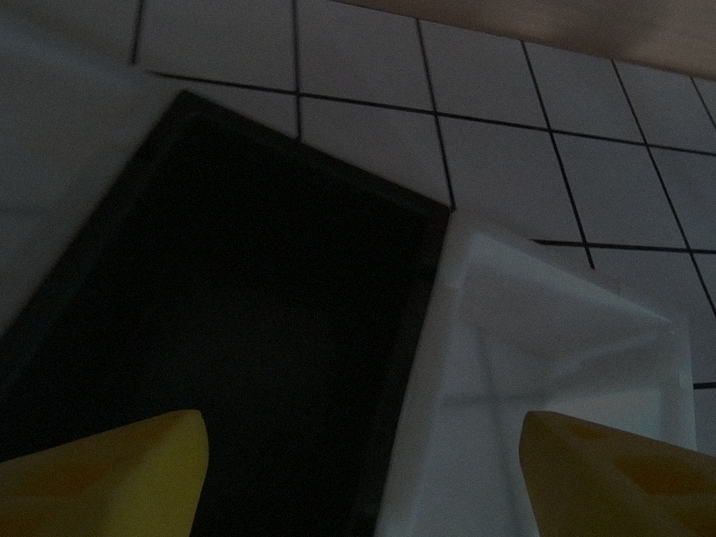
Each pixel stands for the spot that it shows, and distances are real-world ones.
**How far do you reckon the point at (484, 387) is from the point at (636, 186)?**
22.7 cm

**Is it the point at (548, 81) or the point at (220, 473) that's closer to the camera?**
The point at (220, 473)

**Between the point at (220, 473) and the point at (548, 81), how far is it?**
37.8 cm

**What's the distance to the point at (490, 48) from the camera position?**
36.5 cm

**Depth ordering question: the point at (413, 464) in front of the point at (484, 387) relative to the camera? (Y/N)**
Y

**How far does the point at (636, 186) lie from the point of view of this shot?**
34.9 cm

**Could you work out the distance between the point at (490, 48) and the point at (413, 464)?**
34.6 cm

